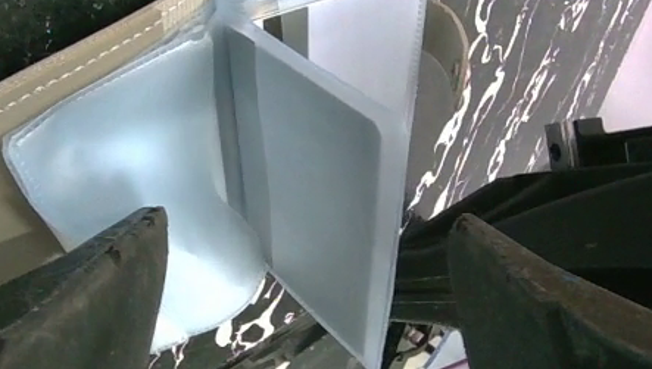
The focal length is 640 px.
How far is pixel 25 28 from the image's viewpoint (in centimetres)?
12.4

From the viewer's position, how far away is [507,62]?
36.0 centimetres

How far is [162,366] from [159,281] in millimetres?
91

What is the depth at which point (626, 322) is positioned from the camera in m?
0.09

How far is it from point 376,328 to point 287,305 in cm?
11.4

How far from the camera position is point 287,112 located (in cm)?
14.5

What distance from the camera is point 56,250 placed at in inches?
5.40

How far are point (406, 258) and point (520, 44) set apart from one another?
223 mm

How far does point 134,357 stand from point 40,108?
2.09 inches

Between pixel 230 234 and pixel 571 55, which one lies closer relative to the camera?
pixel 230 234

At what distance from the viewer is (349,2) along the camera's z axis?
16.2 cm

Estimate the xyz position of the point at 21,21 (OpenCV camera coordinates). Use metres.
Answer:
(-0.060, -0.032, 0.122)

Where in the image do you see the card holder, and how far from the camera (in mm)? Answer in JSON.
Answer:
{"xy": [130, 146], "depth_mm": 140}

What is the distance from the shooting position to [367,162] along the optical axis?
133 mm

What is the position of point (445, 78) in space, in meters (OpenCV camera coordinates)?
(0.056, -0.050, 0.300)

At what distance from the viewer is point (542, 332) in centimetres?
9.3

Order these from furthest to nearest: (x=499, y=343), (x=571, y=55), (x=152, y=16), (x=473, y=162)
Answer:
(x=571, y=55)
(x=473, y=162)
(x=152, y=16)
(x=499, y=343)

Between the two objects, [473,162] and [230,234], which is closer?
[230,234]
